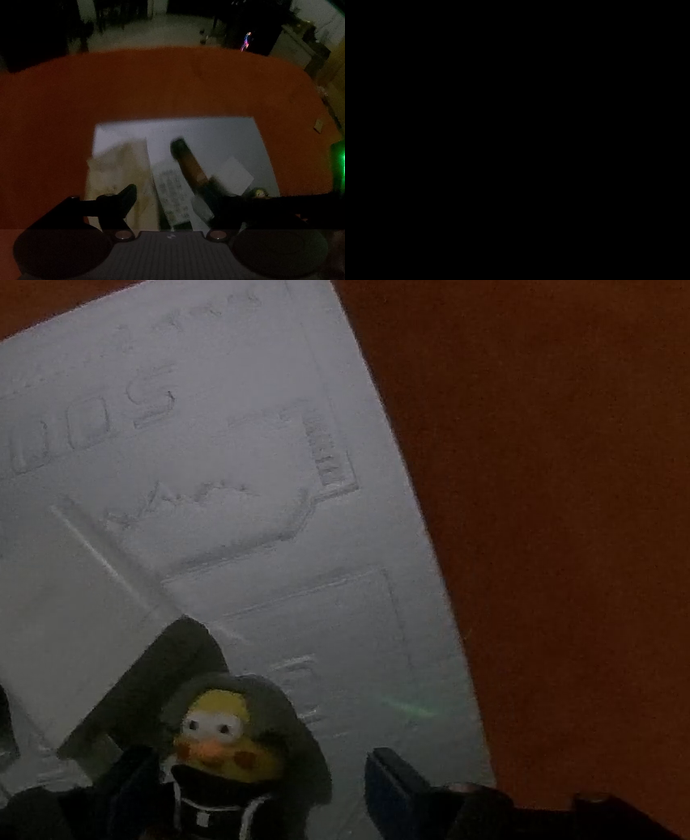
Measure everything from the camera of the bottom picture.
which of the spot at (189, 529) and the spot at (556, 298) does the camera see from farther away -> spot at (556, 298)
How far from the spot at (287, 597) is the orange tablecloth near (629, 478), in m? Just the number. -> 0.106
Quick check: how far is the spot at (11, 287) from the spot at (556, 298), in m? Just the number. -> 0.215
What's the depth to the orange tablecloth near (629, 478), in m? Just the number. -> 0.163
Can you tell if the spot at (11, 287) is closer to the camera than the spot at (287, 597)? (yes/no) -> no
What's the range from the camera to the spot at (661, 764), in m? Just the number. -> 0.142
What's the as-the-crow-flies distance from the spot at (676, 591) to the spot at (661, 764), in m? Just the number. -> 0.048
Give me the depth of the spot at (623, 588). In m, please. Just the number. -> 0.154
